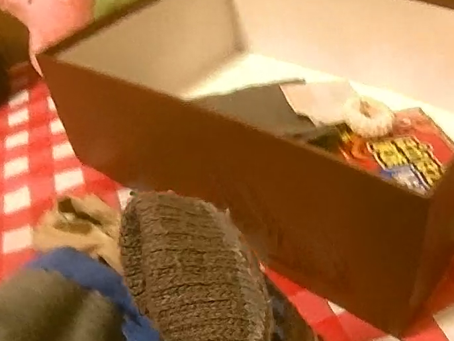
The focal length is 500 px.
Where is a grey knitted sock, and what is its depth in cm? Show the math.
Location: (190, 271)
Opposite edges: (165, 340), (272, 320)
Size in pixels = sqrt((272 - 165)^2 + (340 - 320)^2) = 109 px
True size: about 2.6 cm
Depth = focal length * true size / size in pixels = 500 * 2.6 / 109 = 11.9 cm
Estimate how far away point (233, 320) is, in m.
0.112
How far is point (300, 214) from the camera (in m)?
0.265
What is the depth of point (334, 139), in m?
0.384
